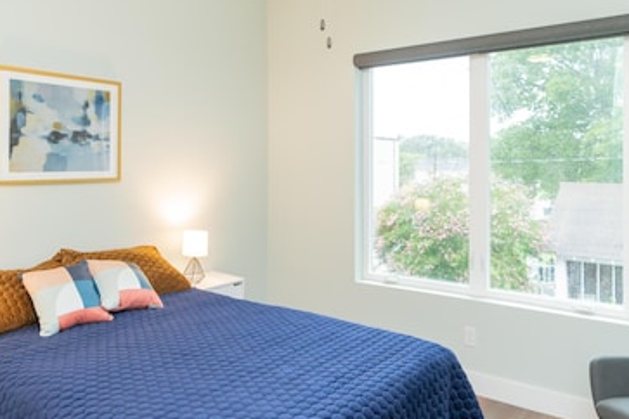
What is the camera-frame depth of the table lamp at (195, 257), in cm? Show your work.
Edge pixels: (195, 229), (195, 286)
Real span across the line of sight ≈ 38.2 cm
Span in the image = 286 - 229 = 57 px
Focal length ≈ 520 px
Distance = focal length × real span / span in the image = 520 × 38.2 / 57 = 348.5 cm
